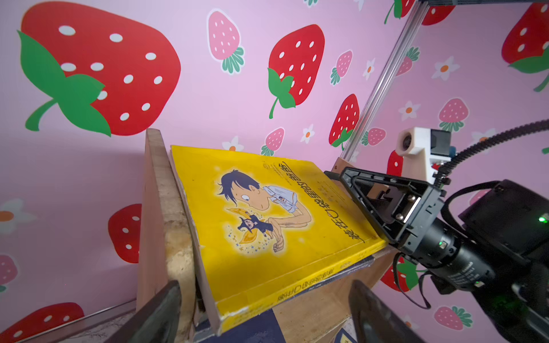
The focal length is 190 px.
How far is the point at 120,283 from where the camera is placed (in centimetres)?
47.7

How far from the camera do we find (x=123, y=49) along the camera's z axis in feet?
0.937

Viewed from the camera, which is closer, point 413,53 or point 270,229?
point 270,229

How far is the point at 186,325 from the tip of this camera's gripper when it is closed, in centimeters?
3.7

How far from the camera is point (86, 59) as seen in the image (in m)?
0.269

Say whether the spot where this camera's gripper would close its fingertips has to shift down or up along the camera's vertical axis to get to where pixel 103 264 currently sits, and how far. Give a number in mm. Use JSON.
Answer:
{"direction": "down", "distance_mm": 122}

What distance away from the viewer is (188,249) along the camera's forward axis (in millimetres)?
110

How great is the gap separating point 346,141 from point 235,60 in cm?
58.2

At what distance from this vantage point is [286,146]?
23.76 inches

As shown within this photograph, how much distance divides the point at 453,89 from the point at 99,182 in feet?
3.093

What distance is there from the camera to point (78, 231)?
0.366 meters

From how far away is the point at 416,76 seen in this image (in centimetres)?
65.5

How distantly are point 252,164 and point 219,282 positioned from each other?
0.137 m

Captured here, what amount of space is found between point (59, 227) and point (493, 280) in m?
0.639

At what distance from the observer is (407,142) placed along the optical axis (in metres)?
0.251

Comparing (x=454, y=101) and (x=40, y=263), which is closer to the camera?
(x=40, y=263)

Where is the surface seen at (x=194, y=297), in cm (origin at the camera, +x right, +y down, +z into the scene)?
(-3.9, 6.0, 10.5)

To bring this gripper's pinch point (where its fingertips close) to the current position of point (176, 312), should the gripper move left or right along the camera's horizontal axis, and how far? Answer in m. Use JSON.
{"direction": "left", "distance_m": 0.036}

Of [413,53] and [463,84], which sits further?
[413,53]

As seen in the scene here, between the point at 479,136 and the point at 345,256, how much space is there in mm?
688

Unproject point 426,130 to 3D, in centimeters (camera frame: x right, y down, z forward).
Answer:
(19.3, -5.6, 23.1)

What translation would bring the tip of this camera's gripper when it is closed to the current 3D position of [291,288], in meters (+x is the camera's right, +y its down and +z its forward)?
(0.017, 0.012, 0.026)

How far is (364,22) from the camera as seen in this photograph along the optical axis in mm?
538

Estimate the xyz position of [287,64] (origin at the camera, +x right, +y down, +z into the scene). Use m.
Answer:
(0.050, -0.261, 0.461)

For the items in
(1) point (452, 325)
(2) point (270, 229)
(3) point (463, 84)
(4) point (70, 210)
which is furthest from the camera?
(1) point (452, 325)

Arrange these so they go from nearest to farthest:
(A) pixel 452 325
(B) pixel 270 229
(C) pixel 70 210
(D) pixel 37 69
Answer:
(B) pixel 270 229 < (D) pixel 37 69 < (C) pixel 70 210 < (A) pixel 452 325

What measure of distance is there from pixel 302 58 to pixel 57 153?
0.514m
